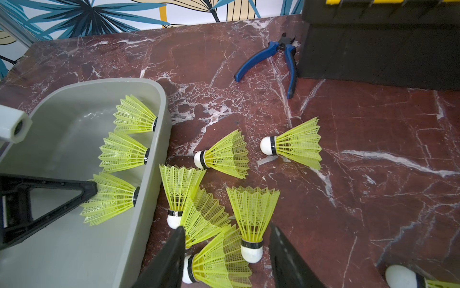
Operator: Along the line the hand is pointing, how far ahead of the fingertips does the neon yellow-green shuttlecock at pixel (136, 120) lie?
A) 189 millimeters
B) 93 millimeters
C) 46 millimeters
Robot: A
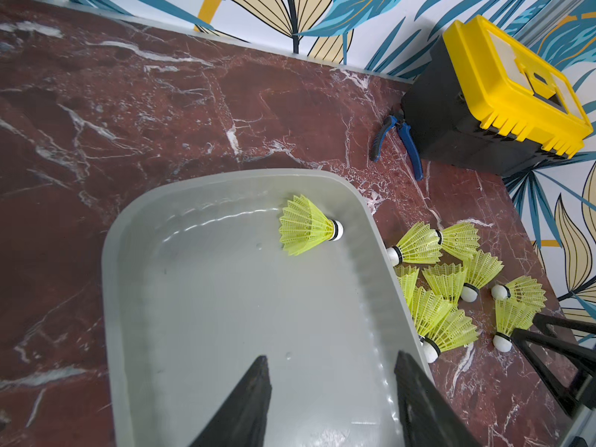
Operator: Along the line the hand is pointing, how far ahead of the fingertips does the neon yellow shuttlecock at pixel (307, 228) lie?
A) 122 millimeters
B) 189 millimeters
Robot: B
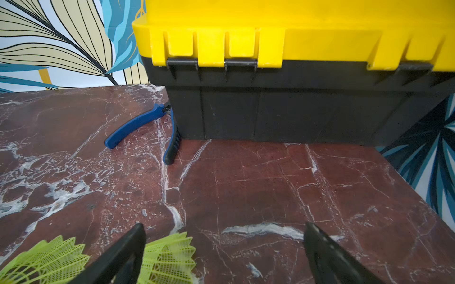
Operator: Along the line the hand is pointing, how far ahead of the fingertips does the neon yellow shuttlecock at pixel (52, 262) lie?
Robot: 19 millimeters.
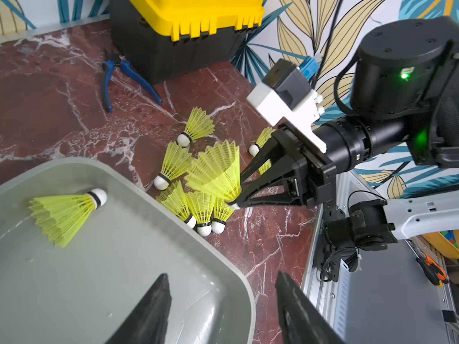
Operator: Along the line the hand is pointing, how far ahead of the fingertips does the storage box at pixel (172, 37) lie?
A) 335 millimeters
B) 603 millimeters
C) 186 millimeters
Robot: A
